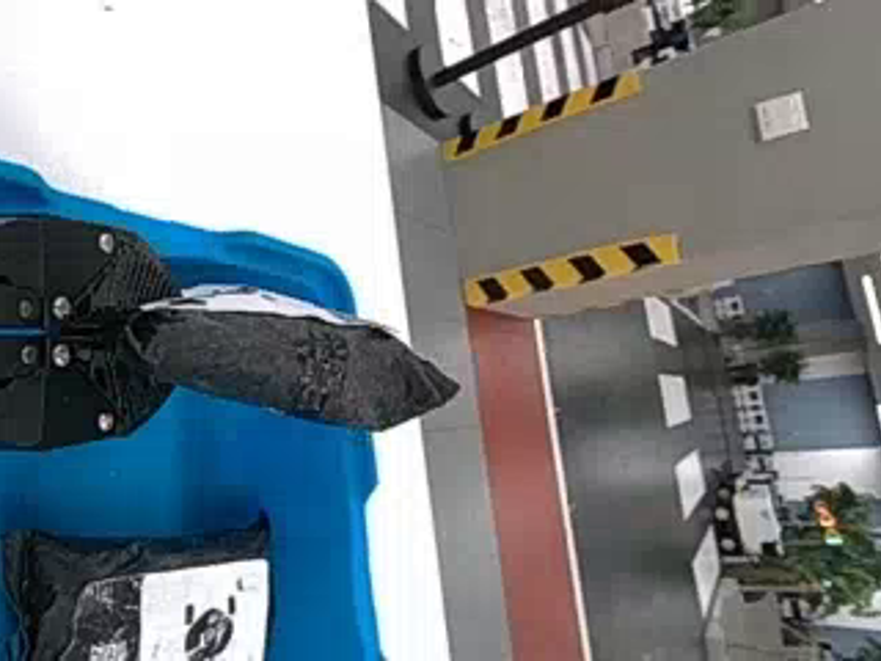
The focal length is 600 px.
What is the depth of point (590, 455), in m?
3.71
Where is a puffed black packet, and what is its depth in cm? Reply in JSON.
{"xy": [117, 599], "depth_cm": 21.5}
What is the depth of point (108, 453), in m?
0.27
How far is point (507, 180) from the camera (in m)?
2.38
